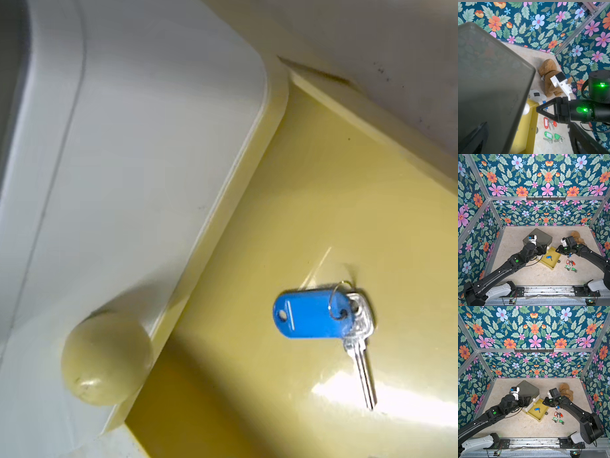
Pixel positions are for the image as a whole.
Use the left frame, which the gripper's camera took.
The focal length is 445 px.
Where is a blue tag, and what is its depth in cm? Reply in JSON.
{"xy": [313, 315], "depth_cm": 22.7}
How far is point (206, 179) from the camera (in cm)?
14.5
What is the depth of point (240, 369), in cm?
26.5
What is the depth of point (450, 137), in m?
0.185
